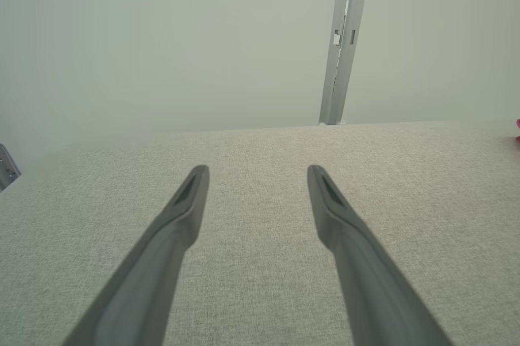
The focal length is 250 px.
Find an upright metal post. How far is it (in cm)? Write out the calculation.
Position in the image: (341, 56)
Edges: (328, 52), (354, 55)
Apparent size = √((354 − 328)² + (55 − 52)²) = 26 px
Actual size ≈ 7.2 cm
Distance = focal length × actual size / apparent size = 250 × 7.2 / 26 = 69.2 cm
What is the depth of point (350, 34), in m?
0.65
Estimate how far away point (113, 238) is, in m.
0.24
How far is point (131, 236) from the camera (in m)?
0.24
